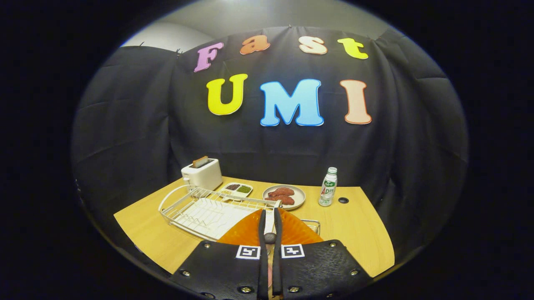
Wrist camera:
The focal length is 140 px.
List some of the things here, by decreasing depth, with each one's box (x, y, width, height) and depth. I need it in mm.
1. yellow letter U: [206, 74, 42, 41], 781 mm
2. brown meat piece: [268, 187, 27, 10], 661 mm
3. blue letter M: [260, 79, 64, 47], 658 mm
4. white toaster: [181, 158, 42, 32], 639 mm
5. white round plate: [262, 185, 43, 25], 620 mm
6. brown meat piece: [265, 195, 30, 10], 579 mm
7. white bottle: [318, 167, 20, 40], 501 mm
8. white wire dish rack: [158, 185, 162, 56], 462 mm

